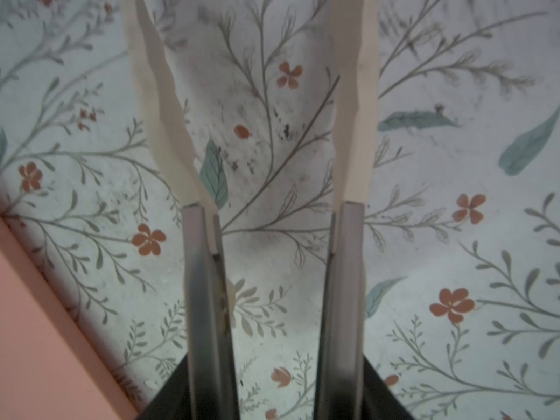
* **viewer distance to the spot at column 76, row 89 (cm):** 11.8
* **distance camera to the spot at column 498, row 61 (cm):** 10.1
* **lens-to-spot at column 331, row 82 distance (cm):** 10.8
